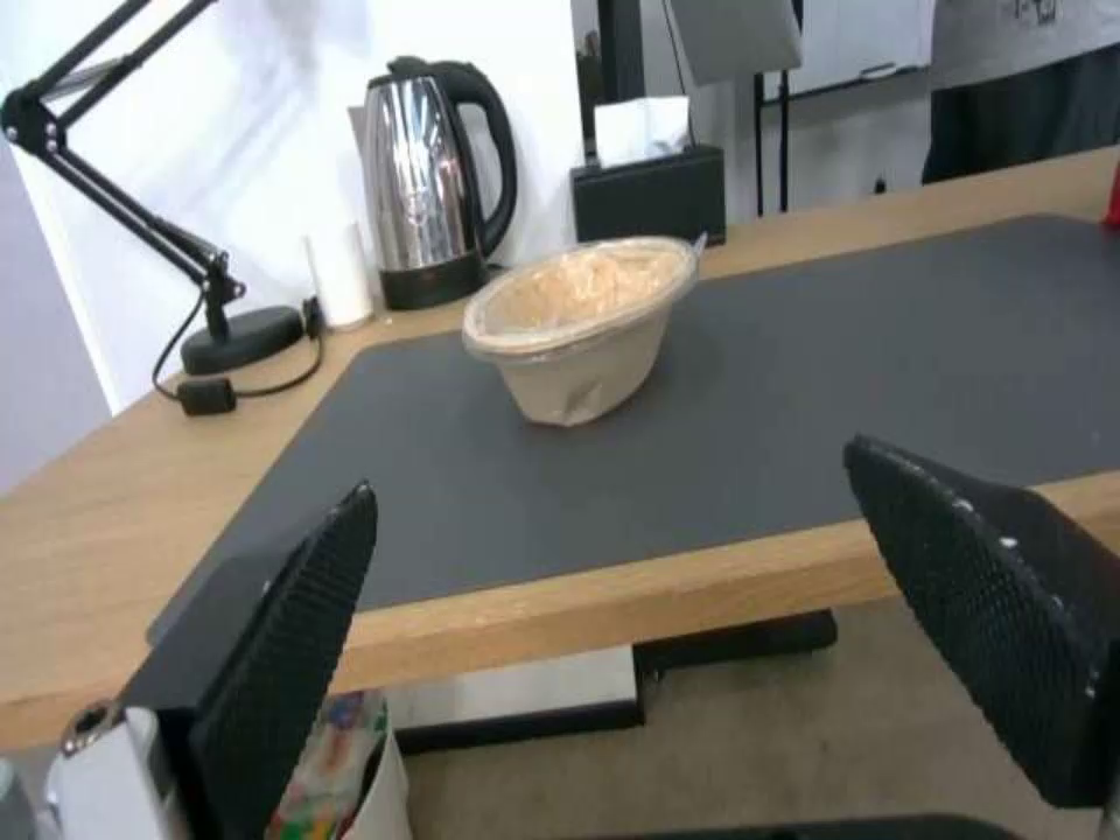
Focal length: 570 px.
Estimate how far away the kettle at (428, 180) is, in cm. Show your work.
True size ≈ 20.1 cm
Endpoints: (364, 187), (516, 171)
Apparent size = √((516 − 364)² + (187 − 171)²) = 153 px
Distance from the camera = focal length × true size ÷ apparent size = 570 × 20.1 ÷ 153 = 74.9 cm
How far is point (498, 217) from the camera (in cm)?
79.4
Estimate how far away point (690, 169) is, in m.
0.721
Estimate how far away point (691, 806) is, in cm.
106.1
